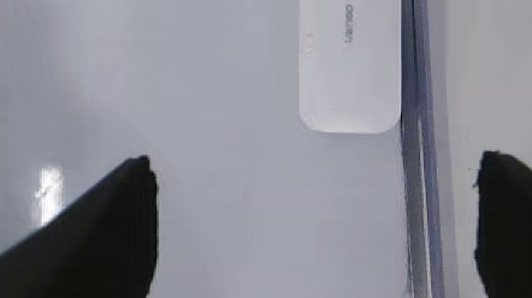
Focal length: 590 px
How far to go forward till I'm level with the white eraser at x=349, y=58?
Something like 221 millimeters.
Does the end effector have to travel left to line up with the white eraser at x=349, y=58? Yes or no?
no
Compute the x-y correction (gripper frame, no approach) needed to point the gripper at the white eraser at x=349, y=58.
Move 25 millimeters to the right and 66 millimeters down.
